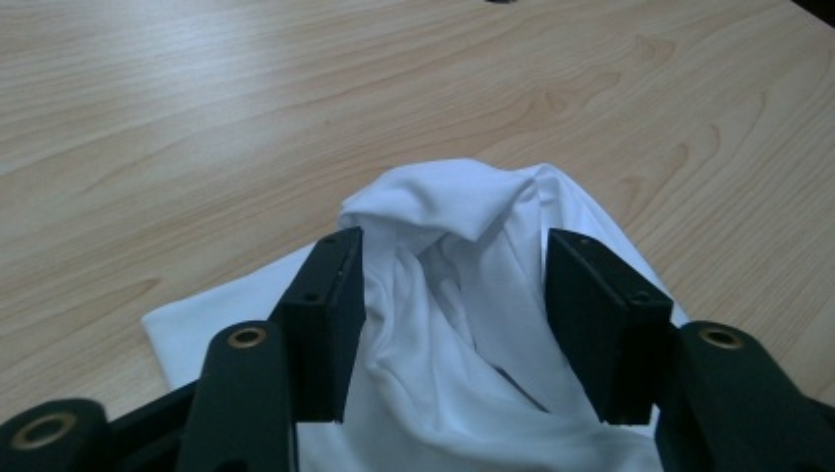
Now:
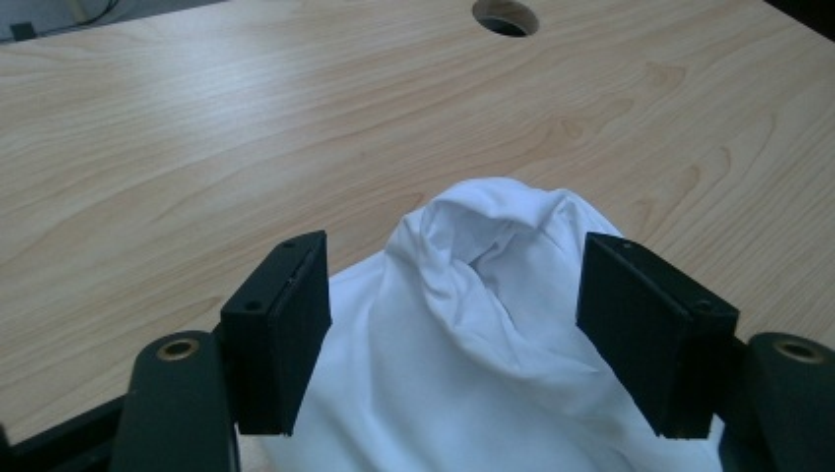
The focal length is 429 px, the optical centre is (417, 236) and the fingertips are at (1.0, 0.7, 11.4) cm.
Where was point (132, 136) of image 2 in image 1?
[62, 96]
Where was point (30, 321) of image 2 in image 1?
out of view
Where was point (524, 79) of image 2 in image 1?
[506, 48]
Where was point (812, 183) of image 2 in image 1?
[801, 165]
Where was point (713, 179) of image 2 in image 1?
[702, 159]
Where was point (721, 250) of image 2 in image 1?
[710, 232]
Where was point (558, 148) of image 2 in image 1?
[541, 121]
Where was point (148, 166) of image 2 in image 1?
[78, 130]
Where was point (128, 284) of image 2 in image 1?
[48, 263]
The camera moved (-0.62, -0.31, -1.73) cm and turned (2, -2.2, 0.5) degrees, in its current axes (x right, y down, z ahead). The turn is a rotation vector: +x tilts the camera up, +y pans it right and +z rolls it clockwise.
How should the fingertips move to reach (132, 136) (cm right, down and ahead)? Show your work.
In image 1: (62, 96)
Lens distortion: small
With the camera's turn undone = (62, 96) rotated by (-2, 2.2, -0.5) degrees = (91, 119)
Disparity in x = 91 - 132 = -41 px
Pixels from centre = 91 - 417 = -326 px
Depth = (focal length * move right - pixels from centre * move ahead) / disparity = (429 * (-0.62) - (-326) * (-1.73)) / (-41) = (-265.98 - 563.98) / (-41) = -829.96 / (-41) = 20.2 cm
Right of the camera = (x - centre x) * depth / focal length = (132 - 417) * 20.2 / 429 = -13.4 cm
Down from the camera = (y - centre y) * depth / focal length = (136 - 236) * 20.2 / 429 = -4.7 cm
Offset = (right, down, depth) - fingertips = (-13.4, -4.7, 20.2) - (1.0, 0.7, 11.4) = (-14.4, -5.4, 8.8) cm
Between the fingers? no
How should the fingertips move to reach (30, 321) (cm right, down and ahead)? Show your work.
In image 1: out of view, so can't triangulate
Depth by eye ~ 15.0 cm
Right of the camera ~ -13.7 cm
Down from the camera ~ 3.0 cm
Offset = (right, down, depth) - fingertips = (-13.7, 3.0, 15.0) - (1.0, 0.7, 11.4) = (-14.7, 2.3, 3.6) cm
Between the fingers? no
